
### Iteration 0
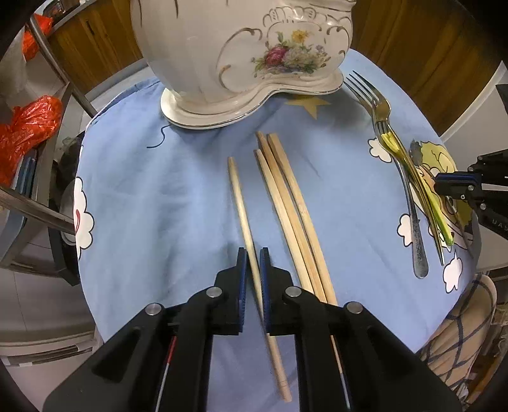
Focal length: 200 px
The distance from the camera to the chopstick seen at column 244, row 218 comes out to 0.131 m.
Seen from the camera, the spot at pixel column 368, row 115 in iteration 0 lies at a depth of 0.165 m.

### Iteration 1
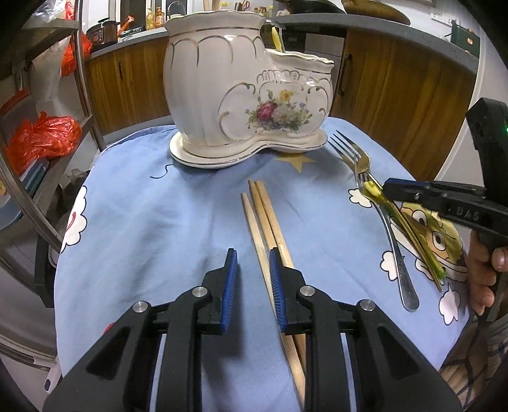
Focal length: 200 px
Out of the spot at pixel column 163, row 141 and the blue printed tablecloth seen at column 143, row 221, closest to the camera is the blue printed tablecloth seen at column 143, row 221.

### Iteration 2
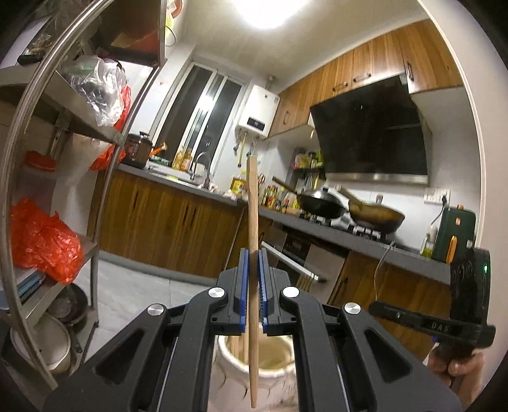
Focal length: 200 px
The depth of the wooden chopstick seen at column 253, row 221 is 0.134 m.

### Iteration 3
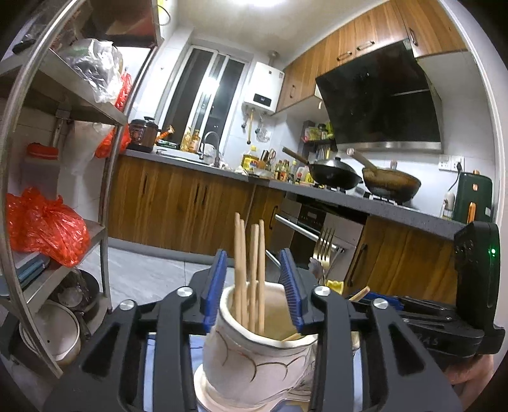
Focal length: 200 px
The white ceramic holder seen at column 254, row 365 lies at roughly 0.100 m from the camera.
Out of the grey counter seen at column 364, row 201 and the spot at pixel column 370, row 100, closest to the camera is the grey counter seen at column 364, row 201.
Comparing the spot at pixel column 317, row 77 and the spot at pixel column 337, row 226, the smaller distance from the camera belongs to the spot at pixel column 337, row 226.
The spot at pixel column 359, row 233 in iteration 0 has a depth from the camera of 0.128 m.
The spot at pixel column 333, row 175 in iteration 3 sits 1.065 m from the camera.
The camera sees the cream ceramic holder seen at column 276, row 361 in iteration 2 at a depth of 0.159 m.
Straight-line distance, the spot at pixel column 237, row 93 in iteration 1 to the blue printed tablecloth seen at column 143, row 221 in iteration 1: 0.123 m.
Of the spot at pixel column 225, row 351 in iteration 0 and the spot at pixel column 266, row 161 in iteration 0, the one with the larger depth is the spot at pixel column 266, row 161 in iteration 0.
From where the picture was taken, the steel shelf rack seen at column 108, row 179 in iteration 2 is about 0.588 m away.
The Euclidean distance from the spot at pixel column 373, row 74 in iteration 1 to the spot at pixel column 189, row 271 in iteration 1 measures 0.609 m.
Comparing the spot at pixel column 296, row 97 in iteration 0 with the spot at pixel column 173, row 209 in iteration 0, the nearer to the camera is the spot at pixel column 173, row 209 in iteration 0.
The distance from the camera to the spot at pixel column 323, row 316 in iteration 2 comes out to 0.062 m.
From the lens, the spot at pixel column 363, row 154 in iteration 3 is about 1.236 m away.
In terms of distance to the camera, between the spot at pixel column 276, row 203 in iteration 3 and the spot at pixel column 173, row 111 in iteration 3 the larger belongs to the spot at pixel column 173, row 111 in iteration 3.
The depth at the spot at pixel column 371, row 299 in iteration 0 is 0.113 m.
